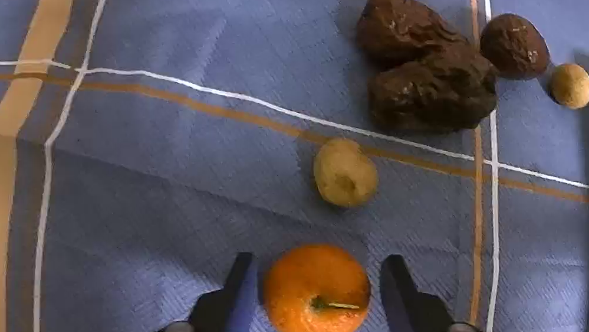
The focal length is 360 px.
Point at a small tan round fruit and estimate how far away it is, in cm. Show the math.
Position in the image: (344, 173)
Edge pixels: (345, 139), (345, 207)
Size in pixels = 207 - 139 = 68 px
Actual size: about 2.5 cm
Distance from the camera = focal length * actual size / size in pixels = 360 * 2.5 / 68 = 13.2 cm
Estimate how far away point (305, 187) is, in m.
0.14
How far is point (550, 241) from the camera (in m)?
0.15
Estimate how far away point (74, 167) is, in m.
0.13
